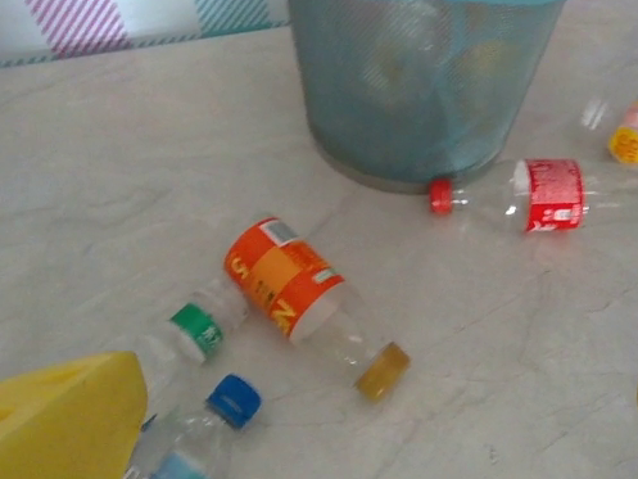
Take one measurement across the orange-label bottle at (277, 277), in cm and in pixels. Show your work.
Real size ≈ 5.5 cm
Opposite edges: (254, 302), (308, 245)
Size in pixels = sqrt((308 - 254)^2 + (302 - 245)^2) = 79 px
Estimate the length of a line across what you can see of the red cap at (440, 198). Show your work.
Real size ≈ 3.2 cm
Opposite edges: (440, 179), (440, 215)
Size in pixels = 215 - 179 = 36 px
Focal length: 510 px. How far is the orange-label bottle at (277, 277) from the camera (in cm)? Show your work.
Depth = focal length * real size / size in pixels = 510 * 5.5 / 79 = 35.5 cm
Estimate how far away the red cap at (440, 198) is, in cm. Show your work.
Depth = focal length * real size / size in pixels = 510 * 3.2 / 36 = 45.3 cm
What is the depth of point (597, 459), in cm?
34.0
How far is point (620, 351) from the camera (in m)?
0.39
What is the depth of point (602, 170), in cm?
48.2
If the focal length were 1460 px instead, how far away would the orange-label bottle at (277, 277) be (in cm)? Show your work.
Depth = focal length * real size / size in pixels = 1460 * 5.5 / 79 = 101.6 cm
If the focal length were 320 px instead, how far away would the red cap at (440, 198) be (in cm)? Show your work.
Depth = focal length * real size / size in pixels = 320 * 3.2 / 36 = 28.4 cm
